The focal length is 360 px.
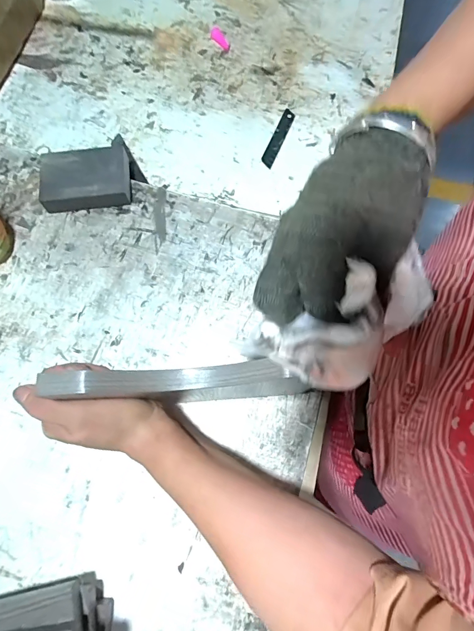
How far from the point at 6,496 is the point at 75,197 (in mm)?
321

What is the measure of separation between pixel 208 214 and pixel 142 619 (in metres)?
0.412

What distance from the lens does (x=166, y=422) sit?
0.934 feet

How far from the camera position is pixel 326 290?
0.191 meters

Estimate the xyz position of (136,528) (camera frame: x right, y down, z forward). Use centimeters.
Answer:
(-9.4, 20.0, 34.0)

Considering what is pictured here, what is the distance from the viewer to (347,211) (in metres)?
0.189

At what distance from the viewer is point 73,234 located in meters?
0.434

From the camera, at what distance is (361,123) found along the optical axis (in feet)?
0.702

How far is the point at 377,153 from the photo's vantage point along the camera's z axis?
0.197m

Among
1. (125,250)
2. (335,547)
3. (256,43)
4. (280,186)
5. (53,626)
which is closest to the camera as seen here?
(335,547)

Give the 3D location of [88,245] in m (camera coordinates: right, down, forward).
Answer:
(-0.176, -0.083, 0.429)

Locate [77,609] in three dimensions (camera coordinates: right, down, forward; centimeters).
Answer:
(-12.5, 23.0, 28.3)

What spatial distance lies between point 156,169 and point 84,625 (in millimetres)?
482

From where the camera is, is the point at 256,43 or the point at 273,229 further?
the point at 256,43

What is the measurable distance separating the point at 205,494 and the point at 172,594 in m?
0.142

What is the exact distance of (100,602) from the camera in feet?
1.038

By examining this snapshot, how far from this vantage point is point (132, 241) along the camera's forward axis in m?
0.430

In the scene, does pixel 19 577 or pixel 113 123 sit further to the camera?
pixel 113 123

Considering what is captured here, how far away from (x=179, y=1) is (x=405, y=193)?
62.7 centimetres

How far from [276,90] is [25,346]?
477 millimetres

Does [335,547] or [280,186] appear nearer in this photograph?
[335,547]

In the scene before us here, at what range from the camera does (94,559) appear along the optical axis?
332 mm

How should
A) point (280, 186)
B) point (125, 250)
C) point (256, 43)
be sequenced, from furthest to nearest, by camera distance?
point (256, 43), point (280, 186), point (125, 250)
